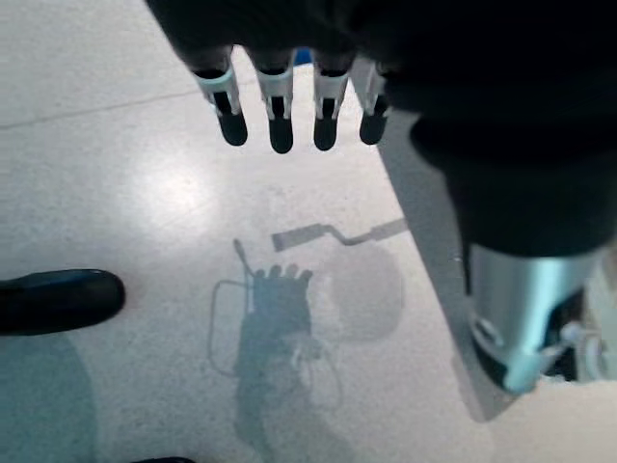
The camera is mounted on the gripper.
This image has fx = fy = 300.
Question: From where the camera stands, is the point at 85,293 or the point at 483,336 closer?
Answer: the point at 483,336

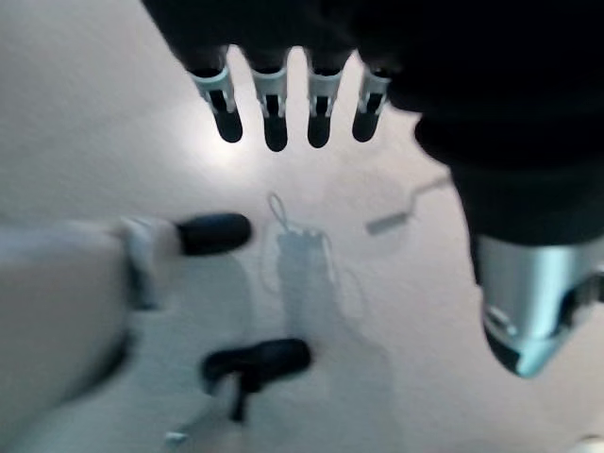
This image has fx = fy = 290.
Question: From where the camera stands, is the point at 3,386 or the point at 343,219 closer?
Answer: the point at 3,386

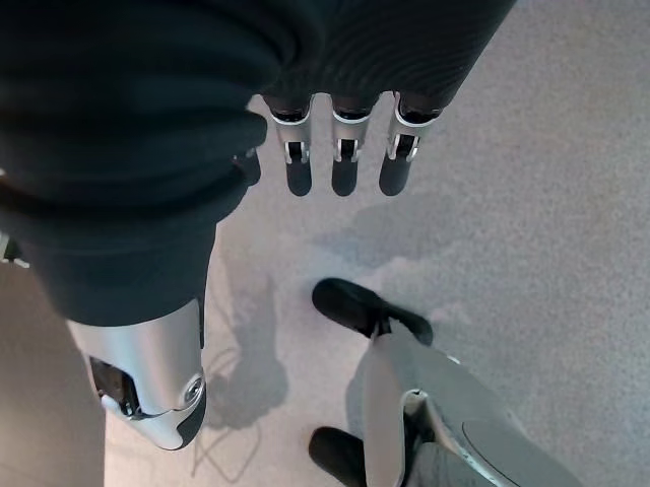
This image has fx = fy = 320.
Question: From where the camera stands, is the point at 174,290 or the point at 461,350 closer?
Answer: the point at 174,290

